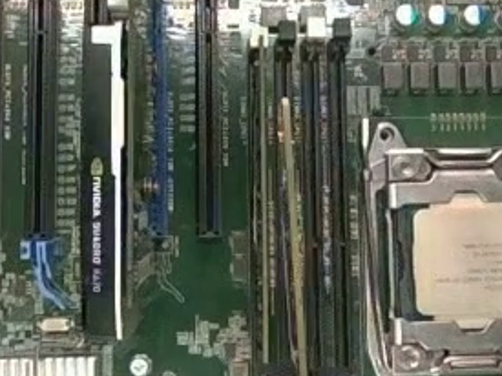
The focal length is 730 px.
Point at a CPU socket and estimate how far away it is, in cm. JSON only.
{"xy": [466, 274], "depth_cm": 26.5}
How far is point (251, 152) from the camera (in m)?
0.272
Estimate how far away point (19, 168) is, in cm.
26.7
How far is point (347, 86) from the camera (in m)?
0.277
